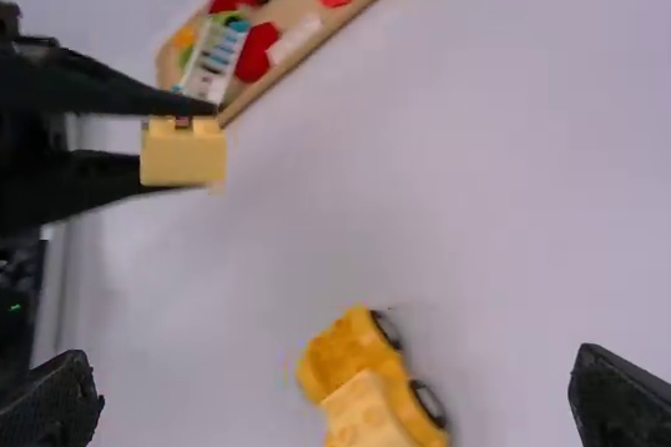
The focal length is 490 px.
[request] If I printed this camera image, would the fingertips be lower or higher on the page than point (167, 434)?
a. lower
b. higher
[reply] b. higher
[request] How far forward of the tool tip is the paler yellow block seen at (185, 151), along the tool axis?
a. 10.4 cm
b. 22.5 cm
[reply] a. 10.4 cm
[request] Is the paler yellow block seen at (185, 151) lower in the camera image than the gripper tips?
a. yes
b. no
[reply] b. no
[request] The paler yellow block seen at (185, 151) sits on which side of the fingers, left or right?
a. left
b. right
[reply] a. left
